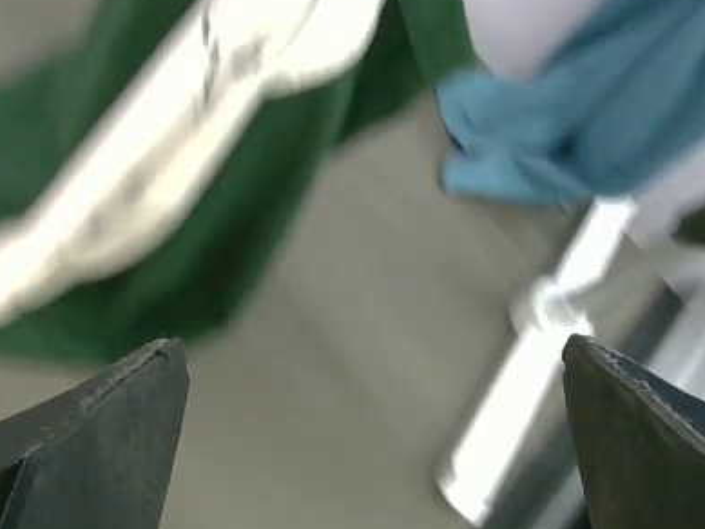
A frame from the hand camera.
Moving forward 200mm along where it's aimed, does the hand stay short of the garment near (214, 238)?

no

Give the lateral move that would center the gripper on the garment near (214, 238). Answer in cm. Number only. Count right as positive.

-7.4

